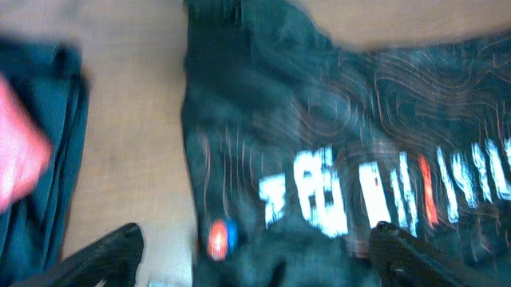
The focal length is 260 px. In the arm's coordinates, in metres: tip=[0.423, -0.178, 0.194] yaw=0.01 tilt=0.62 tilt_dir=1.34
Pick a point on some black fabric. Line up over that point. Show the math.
Black fabric: at (40, 66)
Where the gripper would land: (227, 199)
Error right in the image ≈ -0.184 m
Error up in the image ≈ 0.128 m
Image right, in the arm's axes = (cos(yaw), sin(yaw)) = (cos(0.01), sin(0.01)) = (1.000, 0.010)
Image up, in the arm's axes = (-sin(yaw), cos(yaw)) = (-0.010, 1.000)
Move = error right * image right + error up * image up = -0.184 * (1.000, 0.010) + 0.128 * (-0.010, 1.000) = (-0.185, 0.126) m
Goal = tip + move = (0.423, -0.178) + (-0.185, 0.126) = (0.238, -0.052) m
Distance to move = sqrt((-0.185)^2 + 0.126^2) = 0.224 m
Already lined up (within 0.02 m)? 0.224 >= 0.02, so no
